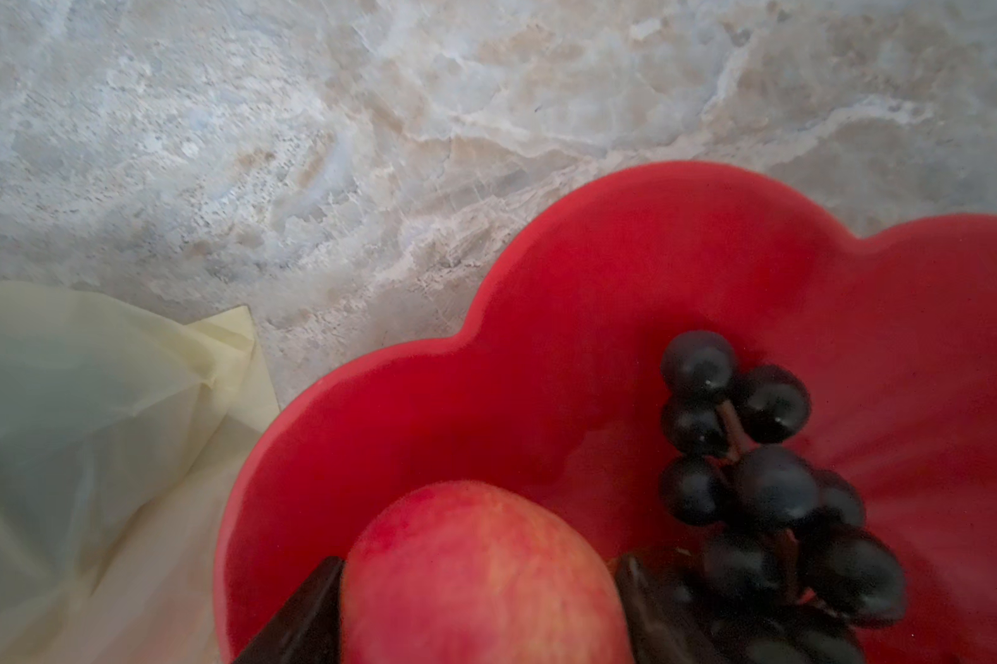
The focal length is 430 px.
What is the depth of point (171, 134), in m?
0.144
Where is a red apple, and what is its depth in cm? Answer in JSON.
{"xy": [476, 591], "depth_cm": 6.7}
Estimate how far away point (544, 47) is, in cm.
14.2
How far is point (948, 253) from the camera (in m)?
0.092
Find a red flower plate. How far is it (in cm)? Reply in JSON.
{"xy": [931, 325], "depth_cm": 10.1}
